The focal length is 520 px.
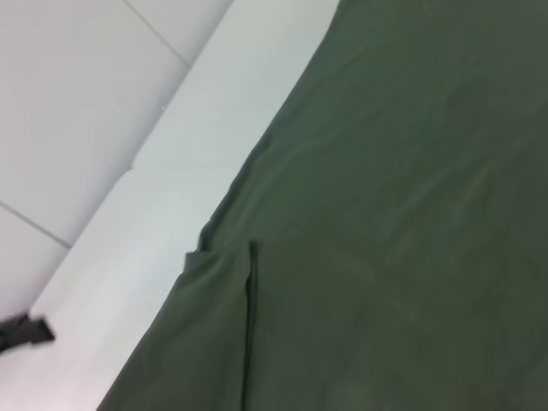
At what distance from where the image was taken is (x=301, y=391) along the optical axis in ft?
1.230

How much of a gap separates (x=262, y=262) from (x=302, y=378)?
0.432ft

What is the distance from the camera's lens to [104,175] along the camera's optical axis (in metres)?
0.853

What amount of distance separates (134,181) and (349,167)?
1.387 ft

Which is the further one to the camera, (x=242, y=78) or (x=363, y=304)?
(x=242, y=78)

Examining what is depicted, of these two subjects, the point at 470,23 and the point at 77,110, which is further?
the point at 77,110

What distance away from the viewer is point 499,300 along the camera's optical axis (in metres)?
0.321

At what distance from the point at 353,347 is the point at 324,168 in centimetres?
19.9

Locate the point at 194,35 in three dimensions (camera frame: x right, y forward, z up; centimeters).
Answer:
(-15.2, 94.1, 30.9)

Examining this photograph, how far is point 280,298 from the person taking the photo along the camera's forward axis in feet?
1.455

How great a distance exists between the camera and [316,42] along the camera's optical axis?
26.86 inches

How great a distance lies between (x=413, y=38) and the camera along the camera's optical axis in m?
0.546

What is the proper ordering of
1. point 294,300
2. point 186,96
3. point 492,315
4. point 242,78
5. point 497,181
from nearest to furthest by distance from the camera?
point 492,315
point 497,181
point 294,300
point 242,78
point 186,96

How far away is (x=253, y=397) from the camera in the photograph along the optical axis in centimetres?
40.0

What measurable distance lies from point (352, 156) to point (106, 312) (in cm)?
34.8

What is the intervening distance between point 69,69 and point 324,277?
0.581m

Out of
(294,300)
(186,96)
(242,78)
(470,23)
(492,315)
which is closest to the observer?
(492,315)

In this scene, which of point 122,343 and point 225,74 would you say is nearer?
point 122,343

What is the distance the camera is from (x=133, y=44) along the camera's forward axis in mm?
862

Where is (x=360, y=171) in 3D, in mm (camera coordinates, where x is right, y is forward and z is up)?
(74, 475, 32)

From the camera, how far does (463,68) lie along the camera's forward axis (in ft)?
1.543

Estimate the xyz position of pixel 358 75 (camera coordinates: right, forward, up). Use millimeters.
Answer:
(87, 572, 144)

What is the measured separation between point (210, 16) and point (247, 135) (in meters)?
0.409
